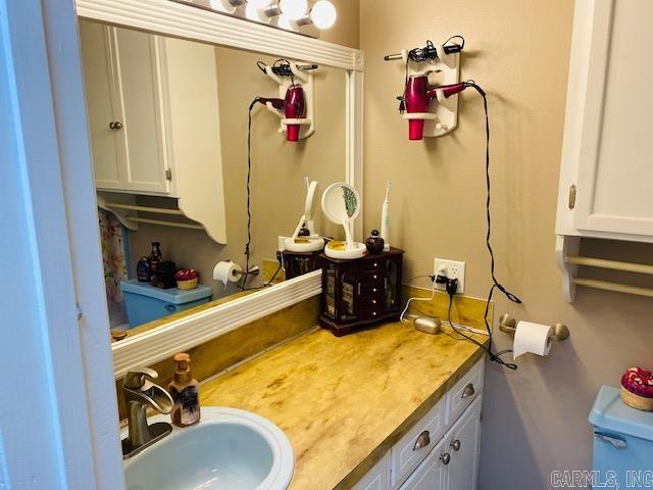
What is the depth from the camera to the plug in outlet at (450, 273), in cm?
167.0
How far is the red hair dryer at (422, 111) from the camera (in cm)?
155.8
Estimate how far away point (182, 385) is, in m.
1.061
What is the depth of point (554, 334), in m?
1.551
